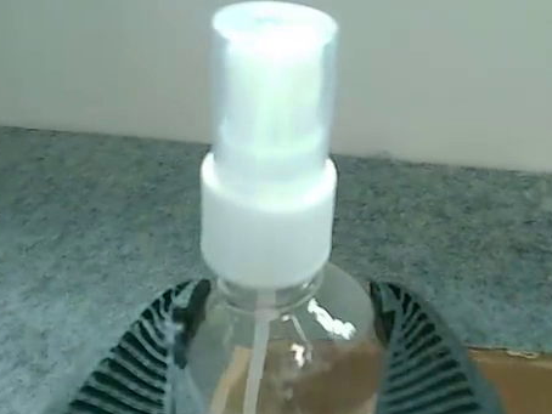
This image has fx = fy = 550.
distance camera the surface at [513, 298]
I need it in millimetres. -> About 220 mm
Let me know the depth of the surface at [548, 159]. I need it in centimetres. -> About 28.9 cm
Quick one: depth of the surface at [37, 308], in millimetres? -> About 269 mm
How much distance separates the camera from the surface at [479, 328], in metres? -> About 0.211 m
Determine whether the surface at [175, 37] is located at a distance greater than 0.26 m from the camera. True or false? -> True
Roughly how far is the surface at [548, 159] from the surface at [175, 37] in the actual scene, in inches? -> About 9.4 in
